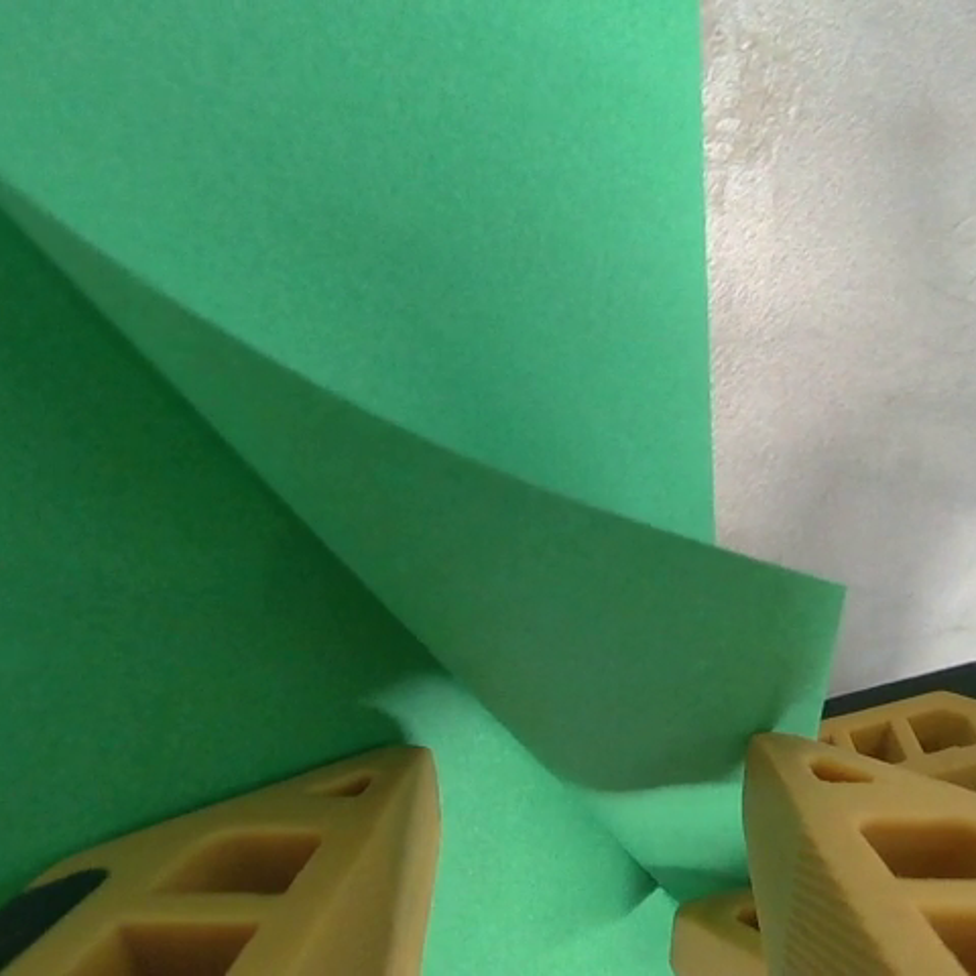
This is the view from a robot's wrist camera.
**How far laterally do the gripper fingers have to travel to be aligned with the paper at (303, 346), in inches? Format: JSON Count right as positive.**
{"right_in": -1.0}

